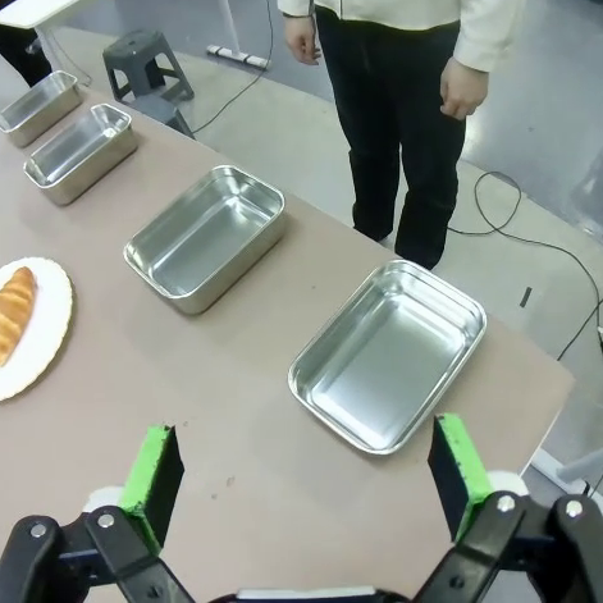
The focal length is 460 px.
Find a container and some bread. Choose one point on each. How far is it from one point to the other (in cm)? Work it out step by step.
Container: at (219, 228), depth ≈ 59.7 cm
Bread: at (8, 311), depth ≈ 54.3 cm
Gap in the image plane ≈ 30.3 cm
Depth gap = 59.7 - 54.3 = 5.4 cm
Straight-line distance = √(gap in the image plane² + depth gap²) = √(30.3² + 5.4²) = 30.8 cm
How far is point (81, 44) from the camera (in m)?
3.019
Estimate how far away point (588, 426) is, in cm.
116.9
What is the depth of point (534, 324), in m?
1.377
